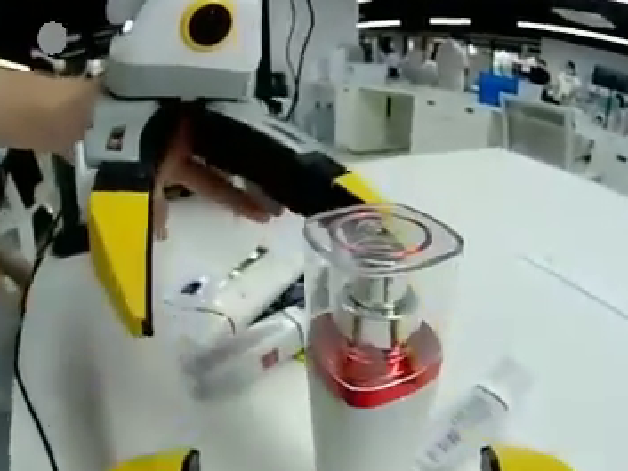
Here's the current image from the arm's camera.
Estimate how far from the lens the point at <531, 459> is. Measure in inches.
3.0 inches.
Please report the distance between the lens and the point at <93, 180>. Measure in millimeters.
131 millimeters.
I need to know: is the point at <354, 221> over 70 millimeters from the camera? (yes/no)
Yes.
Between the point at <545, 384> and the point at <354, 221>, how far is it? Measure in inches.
9.6 inches.
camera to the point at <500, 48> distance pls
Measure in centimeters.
472.5 centimeters.
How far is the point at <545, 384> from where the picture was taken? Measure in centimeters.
23.9 centimeters.
